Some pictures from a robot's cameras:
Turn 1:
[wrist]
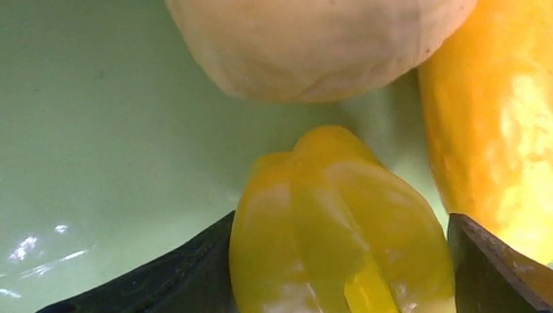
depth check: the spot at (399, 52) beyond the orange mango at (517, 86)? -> No.
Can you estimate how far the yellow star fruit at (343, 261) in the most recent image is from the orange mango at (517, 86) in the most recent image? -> Looks like 6.5 cm.
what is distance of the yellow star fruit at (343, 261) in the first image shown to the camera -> The camera is 10.8 cm from the yellow star fruit at (343, 261) in the first image shown.
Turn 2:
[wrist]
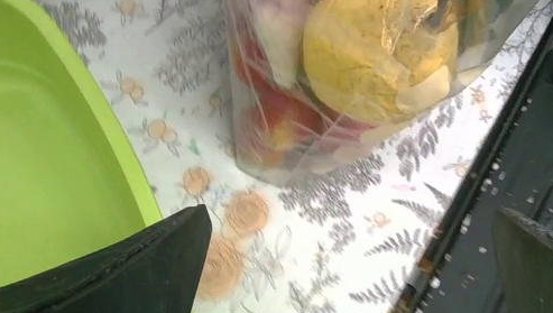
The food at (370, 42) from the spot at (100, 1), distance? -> About 24.3 cm apart.
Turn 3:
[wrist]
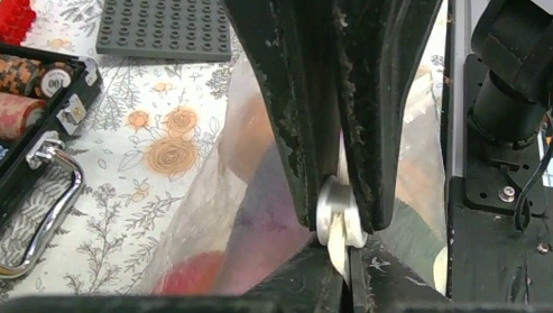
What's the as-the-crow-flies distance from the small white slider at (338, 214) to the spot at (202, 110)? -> Just about 38.7 cm.
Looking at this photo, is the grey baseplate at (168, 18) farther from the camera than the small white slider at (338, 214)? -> Yes.
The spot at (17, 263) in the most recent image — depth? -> Looks like 38.6 cm.
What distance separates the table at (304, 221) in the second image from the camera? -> Roughly 32.6 cm.
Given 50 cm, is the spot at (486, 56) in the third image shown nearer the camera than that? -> Yes.
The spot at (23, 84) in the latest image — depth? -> About 45.1 cm.
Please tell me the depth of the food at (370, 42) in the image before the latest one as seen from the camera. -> The depth is 18.8 cm.
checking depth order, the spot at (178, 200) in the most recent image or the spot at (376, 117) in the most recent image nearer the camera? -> Looks like the spot at (376, 117) in the most recent image.
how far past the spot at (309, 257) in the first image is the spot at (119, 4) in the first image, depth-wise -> Around 2.1 cm, I think.
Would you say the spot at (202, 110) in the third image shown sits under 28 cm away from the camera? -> No.
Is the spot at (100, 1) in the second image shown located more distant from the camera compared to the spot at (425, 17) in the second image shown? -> Yes.
